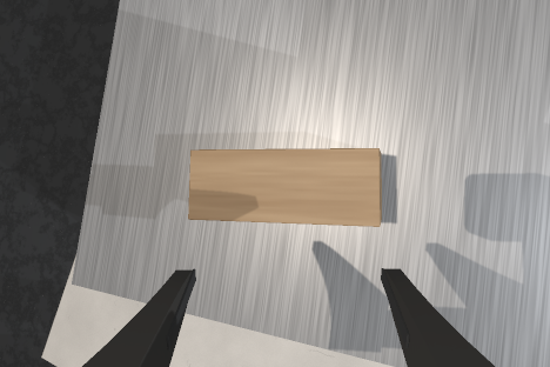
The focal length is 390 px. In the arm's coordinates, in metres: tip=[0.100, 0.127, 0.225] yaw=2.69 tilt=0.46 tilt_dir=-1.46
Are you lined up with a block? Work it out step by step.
Block: at (287, 186)
Going straight down, the gripper lands at: (336, 229)
Error right in the picture ≈ -0.022 m
Error up in the picture ≈ 0.031 m
Picture right, in the arm's axes = (cos(yaw), sin(yaw)) = (cos(2.69), sin(2.69)) = (-0.900, 0.436)
Picture up, in the arm's axes = (-sin(yaw), cos(yaw)) = (-0.436, -0.900)
Move = error right * picture right + error up * picture up = -0.022 * (-0.900, 0.436) + 0.031 * (-0.436, -0.900) = (0.006, -0.037) m
New position = tip + move = (0.100, 0.127) + (0.006, -0.037) = (0.106, 0.090) m
Distance to move = sqrt(0.006^2 + (-0.037)^2) = 0.037 m
Lined up (within 0.02 m)? 0.037 >= 0.02, so no
